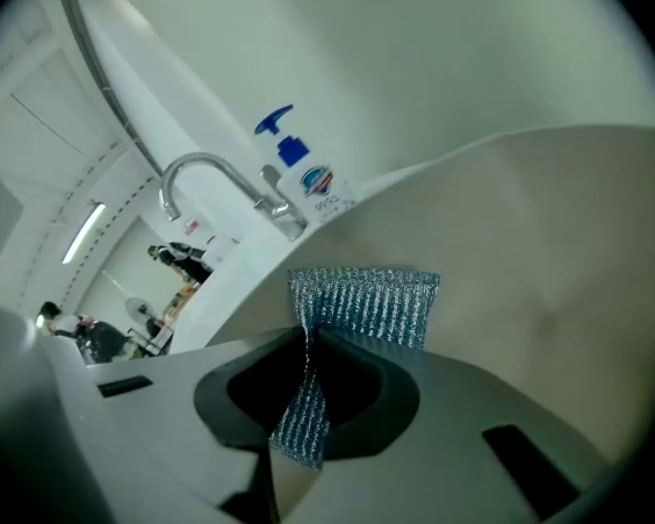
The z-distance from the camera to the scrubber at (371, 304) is 114 mm.
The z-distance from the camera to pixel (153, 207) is 2569 mm.
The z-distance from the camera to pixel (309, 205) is 182 mm.
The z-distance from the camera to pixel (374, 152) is 308 mm.
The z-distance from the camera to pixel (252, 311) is 103 mm.
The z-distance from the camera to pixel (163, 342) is 2721 mm.
